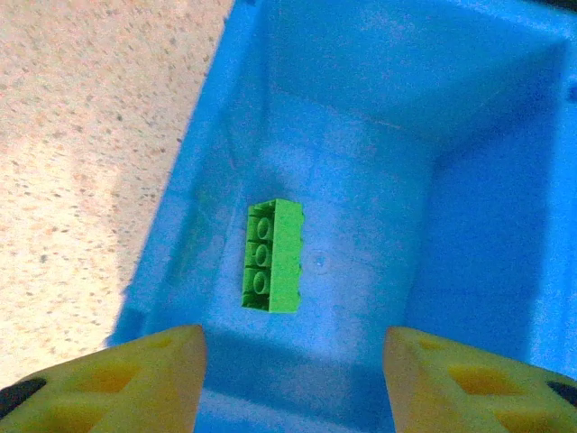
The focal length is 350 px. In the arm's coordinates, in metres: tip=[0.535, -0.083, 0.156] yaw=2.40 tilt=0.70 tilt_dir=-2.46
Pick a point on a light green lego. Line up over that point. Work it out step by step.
Light green lego: pixel (272, 255)
Going straight down, the gripper lands at: (269, 314)
Error right in the picture ≈ 0.000 m
Error up in the picture ≈ 0.035 m
Picture right, in the arm's axes = (cos(yaw), sin(yaw)) = (cos(2.40), sin(2.40)) = (-0.737, 0.675)
Picture up, in the arm's axes = (-sin(yaw), cos(yaw)) = (-0.675, -0.737)
Move = error right · picture right + error up · picture up = 0.000 · (-0.737, 0.675) + 0.035 · (-0.675, -0.737) = (-0.024, -0.026) m
New position = tip + move = (0.535, -0.083) + (-0.024, -0.026) = (0.511, -0.109) m
Distance to move = √((-0.024)² + (-0.026)²) = 0.035 m
Lined up already (within 0.02 m)? 0.035 ≥ 0.02, so no
